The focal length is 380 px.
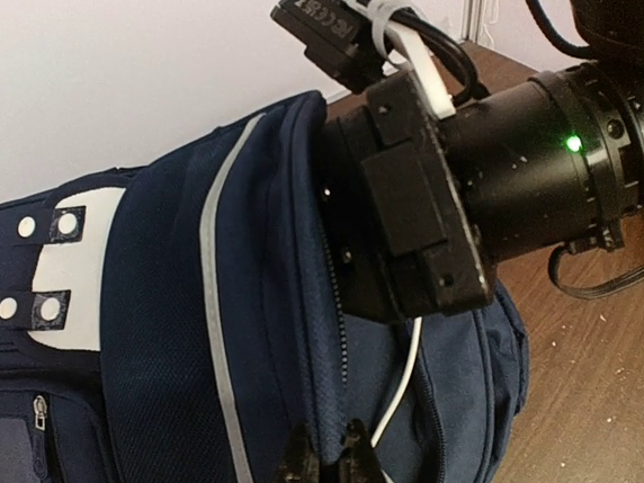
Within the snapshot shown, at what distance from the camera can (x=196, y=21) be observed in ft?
1.22

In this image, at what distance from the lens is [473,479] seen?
165 mm

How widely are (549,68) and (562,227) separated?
2.358 feet

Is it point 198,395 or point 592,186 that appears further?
point 198,395

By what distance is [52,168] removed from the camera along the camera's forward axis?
35.9 centimetres

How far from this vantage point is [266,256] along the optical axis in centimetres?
12.1

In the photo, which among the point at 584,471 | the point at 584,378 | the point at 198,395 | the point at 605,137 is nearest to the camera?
the point at 605,137

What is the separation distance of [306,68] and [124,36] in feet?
0.87

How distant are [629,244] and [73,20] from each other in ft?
2.13

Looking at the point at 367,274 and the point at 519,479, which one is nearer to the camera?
the point at 367,274

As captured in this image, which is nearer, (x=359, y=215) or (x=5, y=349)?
(x=359, y=215)

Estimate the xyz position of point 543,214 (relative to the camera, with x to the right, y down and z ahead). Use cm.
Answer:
(6.4, -0.8, 9.7)

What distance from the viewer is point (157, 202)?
0.589ft

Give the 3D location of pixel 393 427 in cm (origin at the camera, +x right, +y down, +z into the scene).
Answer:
(3.4, 8.9, 16.5)

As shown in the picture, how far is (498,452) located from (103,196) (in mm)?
294

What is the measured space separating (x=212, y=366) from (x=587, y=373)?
0.32 m

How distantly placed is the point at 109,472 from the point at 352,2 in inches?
9.44

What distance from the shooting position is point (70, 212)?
0.694 feet

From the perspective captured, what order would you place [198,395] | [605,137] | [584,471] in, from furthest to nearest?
[584,471], [198,395], [605,137]

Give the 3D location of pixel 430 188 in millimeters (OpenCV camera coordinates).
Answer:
(27, -13, 91)

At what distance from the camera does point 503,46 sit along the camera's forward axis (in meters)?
0.67

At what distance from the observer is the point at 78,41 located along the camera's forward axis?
11.83 inches

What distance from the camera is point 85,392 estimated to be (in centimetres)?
16.2
